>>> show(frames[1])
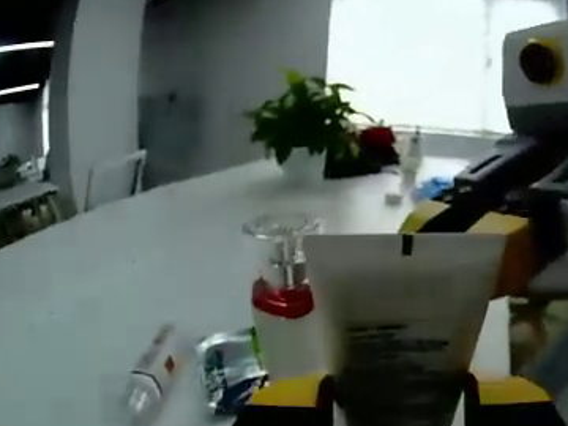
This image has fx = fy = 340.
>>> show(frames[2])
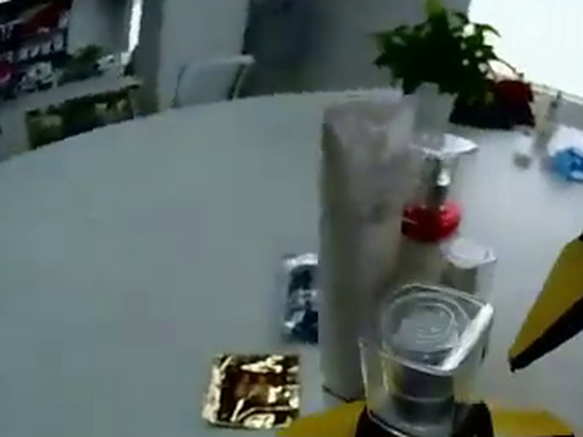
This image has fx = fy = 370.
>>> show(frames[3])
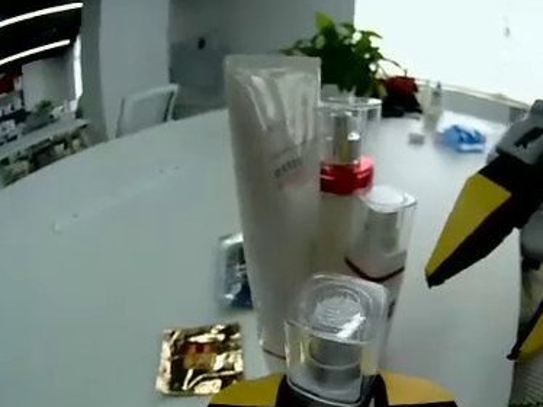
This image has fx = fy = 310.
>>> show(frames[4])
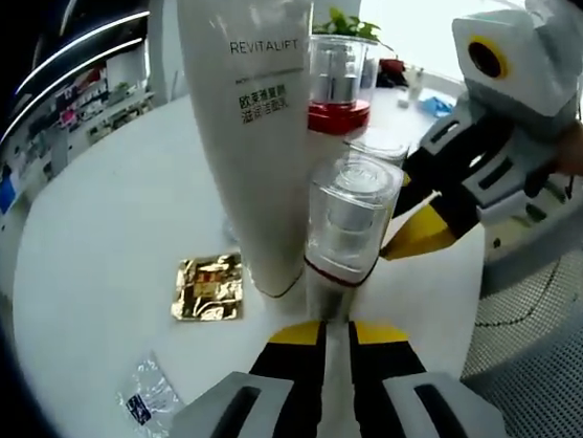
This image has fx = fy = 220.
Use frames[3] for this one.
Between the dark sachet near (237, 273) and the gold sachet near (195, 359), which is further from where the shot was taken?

the dark sachet

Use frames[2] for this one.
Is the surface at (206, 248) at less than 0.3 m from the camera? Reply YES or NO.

NO

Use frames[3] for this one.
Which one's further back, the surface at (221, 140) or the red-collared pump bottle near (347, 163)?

the surface at (221, 140)

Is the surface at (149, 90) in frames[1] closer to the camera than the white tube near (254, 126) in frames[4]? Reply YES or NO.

NO

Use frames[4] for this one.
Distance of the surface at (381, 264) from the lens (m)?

0.18 m

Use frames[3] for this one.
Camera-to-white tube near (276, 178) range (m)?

0.12 m

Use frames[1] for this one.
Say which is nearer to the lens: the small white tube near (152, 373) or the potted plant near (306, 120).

the small white tube

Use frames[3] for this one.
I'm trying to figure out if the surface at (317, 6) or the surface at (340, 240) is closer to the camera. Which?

the surface at (340, 240)

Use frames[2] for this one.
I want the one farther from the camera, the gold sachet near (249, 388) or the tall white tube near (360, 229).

the gold sachet

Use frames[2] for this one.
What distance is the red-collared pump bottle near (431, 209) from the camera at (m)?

0.18 m

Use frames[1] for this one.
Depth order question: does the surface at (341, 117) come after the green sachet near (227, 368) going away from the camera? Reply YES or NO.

YES

